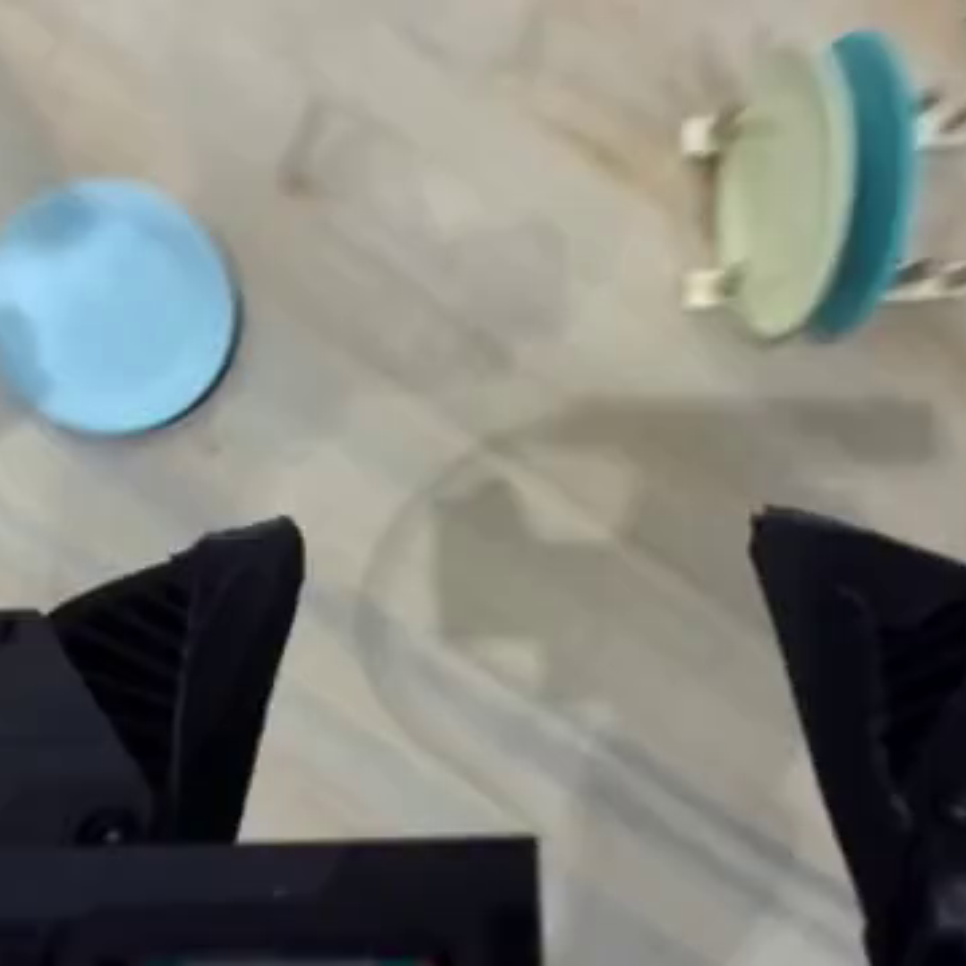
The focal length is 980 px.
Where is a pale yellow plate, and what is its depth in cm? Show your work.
Pixel: (787, 162)
Opposite edges: (758, 334), (808, 52)
Apparent size = √((808 − 758)² + (334 − 52)²) = 286 px
Real size ≈ 11.1 cm
Depth = focal length × real size ÷ apparent size = 980 × 11.1 ÷ 286 = 38.0 cm
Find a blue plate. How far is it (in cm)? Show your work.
Pixel: (108, 291)
Opposite edges: (49, 193), (164, 423)
Apparent size = √((164 − 49)² + (423 − 193)²) = 257 px
Real size ≈ 11.7 cm
Depth = focal length × real size ÷ apparent size = 980 × 11.7 ÷ 257 = 44.6 cm
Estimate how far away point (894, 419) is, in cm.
45.5
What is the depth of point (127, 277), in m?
0.449
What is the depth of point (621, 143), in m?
0.448
